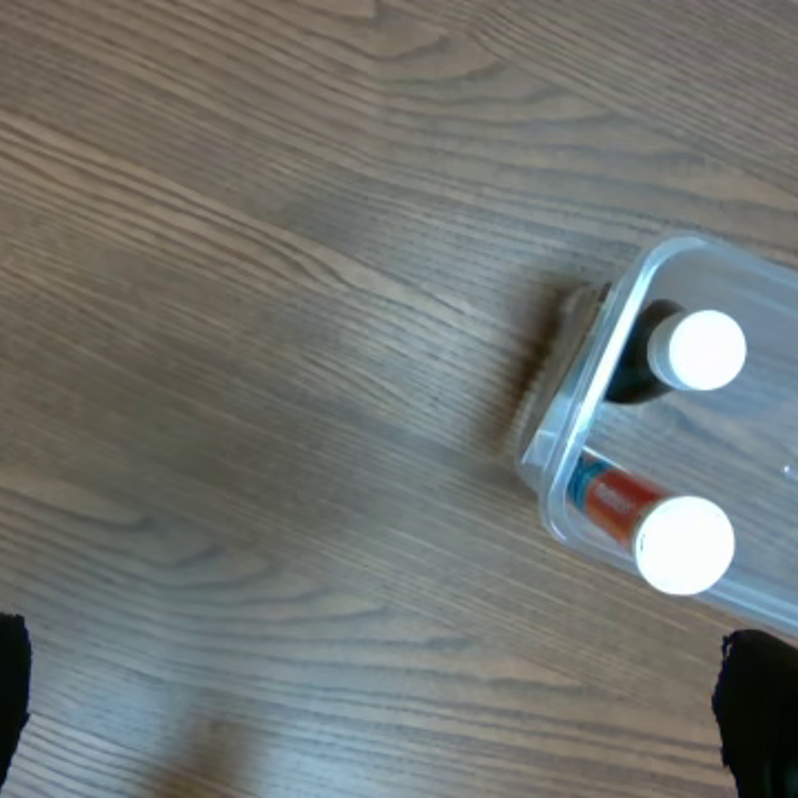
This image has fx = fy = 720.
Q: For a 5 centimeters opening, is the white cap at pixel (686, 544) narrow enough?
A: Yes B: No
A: A
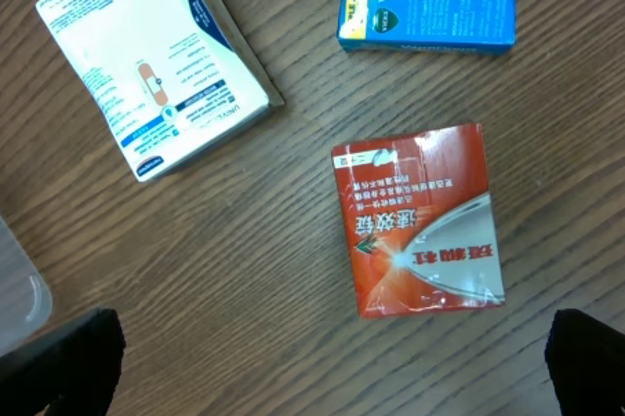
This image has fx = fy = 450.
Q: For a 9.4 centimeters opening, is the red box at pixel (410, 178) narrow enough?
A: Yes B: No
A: A
